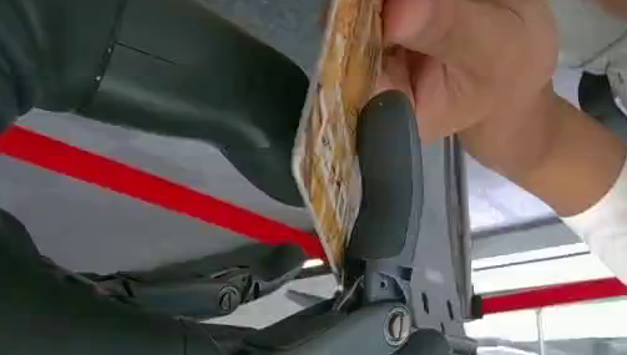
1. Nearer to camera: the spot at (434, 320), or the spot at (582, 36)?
the spot at (582, 36)
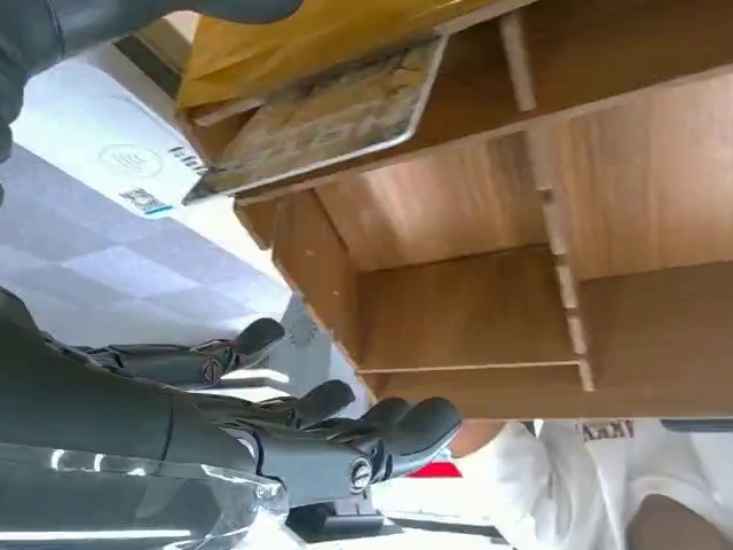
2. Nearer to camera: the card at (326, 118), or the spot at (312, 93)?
the card at (326, 118)
